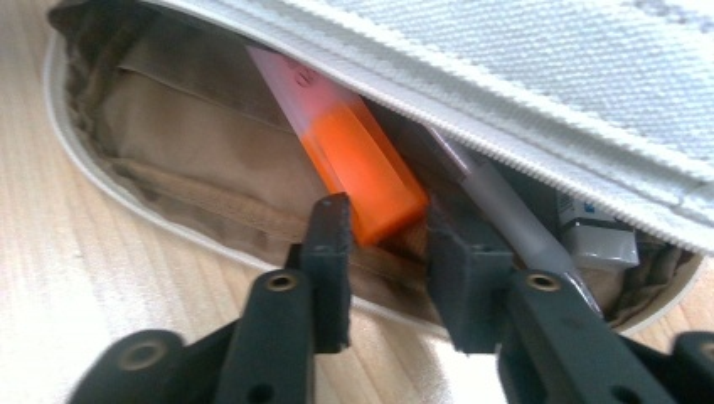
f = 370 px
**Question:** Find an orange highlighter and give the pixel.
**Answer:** (362, 165)

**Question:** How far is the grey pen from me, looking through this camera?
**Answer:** 11.5 cm

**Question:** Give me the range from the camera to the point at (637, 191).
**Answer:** 6.5 cm

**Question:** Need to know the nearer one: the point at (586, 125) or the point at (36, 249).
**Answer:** the point at (586, 125)

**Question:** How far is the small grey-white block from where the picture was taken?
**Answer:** 11.1 cm

